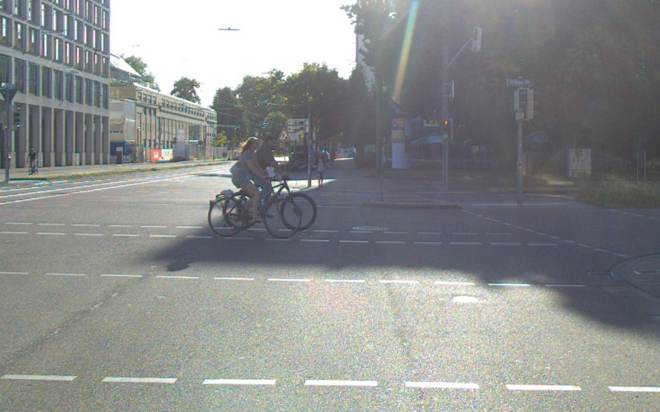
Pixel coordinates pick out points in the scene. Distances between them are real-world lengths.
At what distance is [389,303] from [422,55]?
3713 cm

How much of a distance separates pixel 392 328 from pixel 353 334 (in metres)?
0.41

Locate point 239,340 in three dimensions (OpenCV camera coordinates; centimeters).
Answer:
(-76, 108, 773)

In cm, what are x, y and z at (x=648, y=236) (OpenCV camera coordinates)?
(631, 57, 1759)

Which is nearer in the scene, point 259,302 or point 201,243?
point 259,302

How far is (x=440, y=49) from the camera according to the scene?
1734 inches

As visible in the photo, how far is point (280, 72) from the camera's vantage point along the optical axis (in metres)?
78.9

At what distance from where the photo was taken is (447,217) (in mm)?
21446

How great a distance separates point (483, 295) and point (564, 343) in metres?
2.58

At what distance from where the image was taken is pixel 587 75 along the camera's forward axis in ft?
148

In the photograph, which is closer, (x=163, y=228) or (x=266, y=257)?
(x=266, y=257)

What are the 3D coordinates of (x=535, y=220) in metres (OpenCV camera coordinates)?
(4.72, 0.32, 20.50)

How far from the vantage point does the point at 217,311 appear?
9.15m

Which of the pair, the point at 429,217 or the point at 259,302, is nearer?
the point at 259,302

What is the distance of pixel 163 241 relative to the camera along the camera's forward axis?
15.6 metres

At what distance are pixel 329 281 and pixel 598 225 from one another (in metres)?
10.0

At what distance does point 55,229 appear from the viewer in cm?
1770

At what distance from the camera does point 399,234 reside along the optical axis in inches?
699

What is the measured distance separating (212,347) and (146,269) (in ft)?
15.7

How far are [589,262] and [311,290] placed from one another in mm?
5135

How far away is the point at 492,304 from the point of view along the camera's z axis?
383 inches

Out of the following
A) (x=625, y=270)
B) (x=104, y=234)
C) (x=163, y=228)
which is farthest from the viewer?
(x=163, y=228)

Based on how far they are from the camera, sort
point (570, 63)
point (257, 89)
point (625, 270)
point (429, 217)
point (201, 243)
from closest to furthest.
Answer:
point (625, 270) < point (201, 243) < point (429, 217) < point (570, 63) < point (257, 89)
